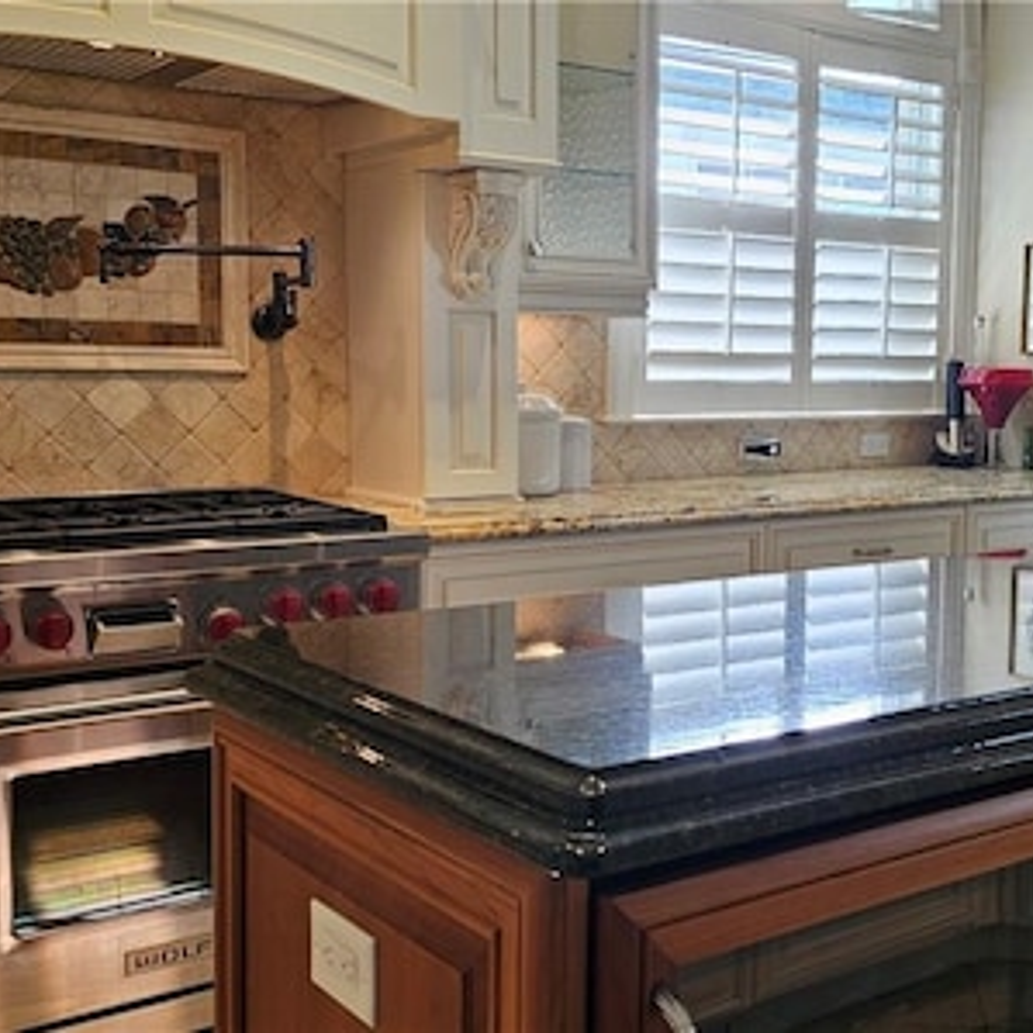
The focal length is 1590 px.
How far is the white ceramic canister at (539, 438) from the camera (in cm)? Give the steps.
Edge pixels: (539, 392), (539, 496)
Real size ≈ 24.9 cm
Size in pixels = 496 - 392 = 104 px
Depth = focal length · real size / size in pixels = 1590 · 24.9 / 104 = 380.7 cm
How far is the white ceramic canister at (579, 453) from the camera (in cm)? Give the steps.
Edge pixels: (577, 415), (577, 491)
Real size ≈ 19.2 cm
Size in pixels = 491 - 415 = 76 px
Depth = focal length · real size / size in pixels = 1590 · 19.2 / 76 = 401.7 cm
